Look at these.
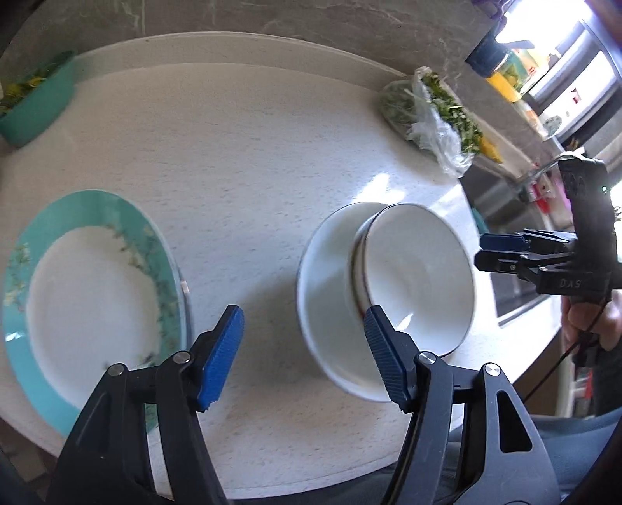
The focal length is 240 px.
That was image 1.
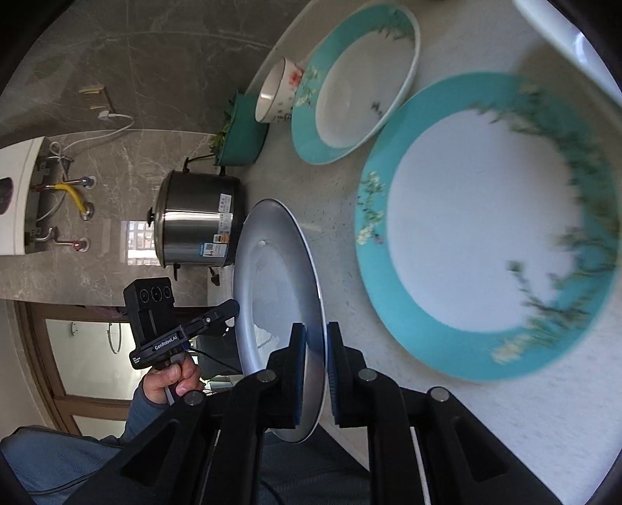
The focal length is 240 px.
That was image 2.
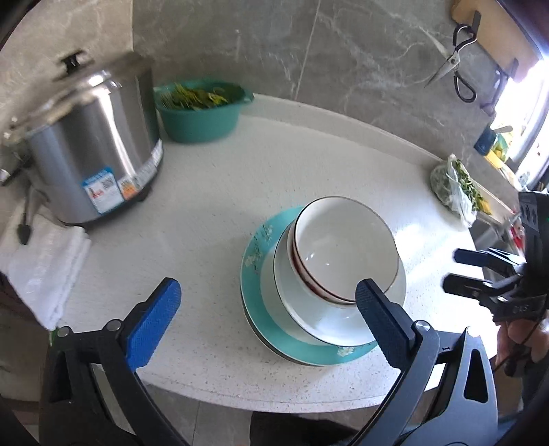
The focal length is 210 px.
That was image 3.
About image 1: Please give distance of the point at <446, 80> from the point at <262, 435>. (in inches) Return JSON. {"result_in": 28.1}
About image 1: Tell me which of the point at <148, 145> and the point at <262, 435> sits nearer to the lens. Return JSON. {"result": "point at <262, 435>"}
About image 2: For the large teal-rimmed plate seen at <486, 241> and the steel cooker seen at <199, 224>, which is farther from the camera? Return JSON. {"result": "steel cooker"}
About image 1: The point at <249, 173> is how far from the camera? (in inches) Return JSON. {"result_in": 10.3}
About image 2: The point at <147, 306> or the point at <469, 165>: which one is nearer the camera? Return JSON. {"result": "point at <469, 165>"}
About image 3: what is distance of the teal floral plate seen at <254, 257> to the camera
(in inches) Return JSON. {"result_in": 9.9}
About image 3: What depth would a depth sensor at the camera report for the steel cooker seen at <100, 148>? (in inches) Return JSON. {"result_in": 7.1}
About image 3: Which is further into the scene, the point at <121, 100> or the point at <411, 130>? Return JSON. {"result": "point at <411, 130>"}
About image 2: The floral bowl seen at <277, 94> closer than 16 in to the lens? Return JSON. {"result": true}
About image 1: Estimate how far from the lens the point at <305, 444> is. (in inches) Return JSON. {"result_in": 6.9}
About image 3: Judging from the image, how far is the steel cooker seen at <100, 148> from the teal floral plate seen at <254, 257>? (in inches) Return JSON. {"result_in": 9.2}
